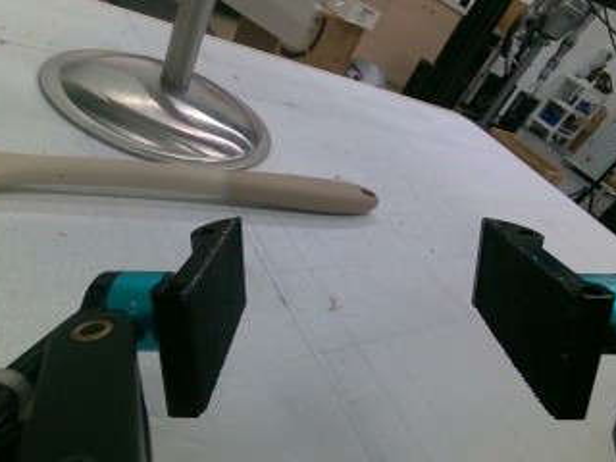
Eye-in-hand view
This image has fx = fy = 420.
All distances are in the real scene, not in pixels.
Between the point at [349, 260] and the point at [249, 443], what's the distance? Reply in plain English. The real-world distance between the point at [349, 260] and the point at [249, 443] is approximately 12.5 centimeters.
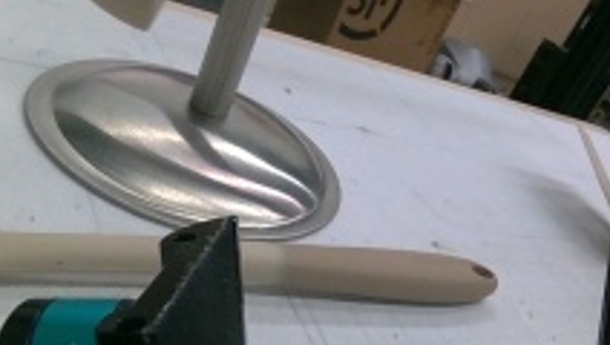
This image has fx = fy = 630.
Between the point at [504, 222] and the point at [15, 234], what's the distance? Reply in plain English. The real-world distance between the point at [504, 222] and the point at [15, 234] is approximately 28.3 centimeters.
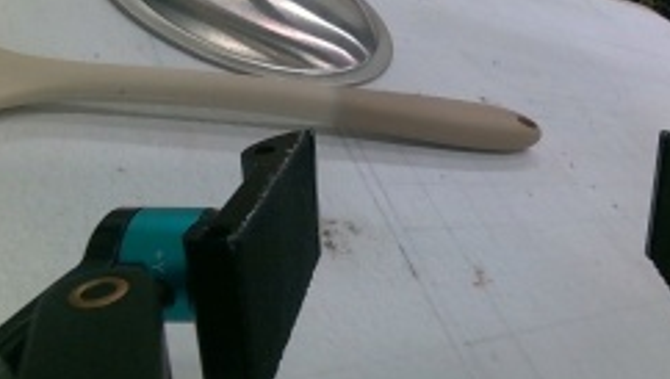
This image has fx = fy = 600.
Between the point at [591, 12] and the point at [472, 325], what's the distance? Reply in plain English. The real-world distance between the point at [591, 12] and the point at [472, 325] is approximately 47.3 centimeters.
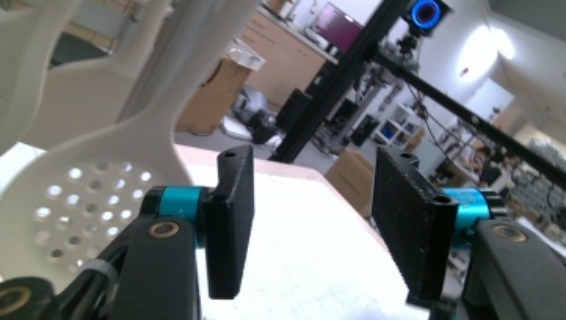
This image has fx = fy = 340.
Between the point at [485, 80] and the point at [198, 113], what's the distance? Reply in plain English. The real-world distance between the point at [485, 80] and the point at [198, 113] is approximately 513.0 centimeters.
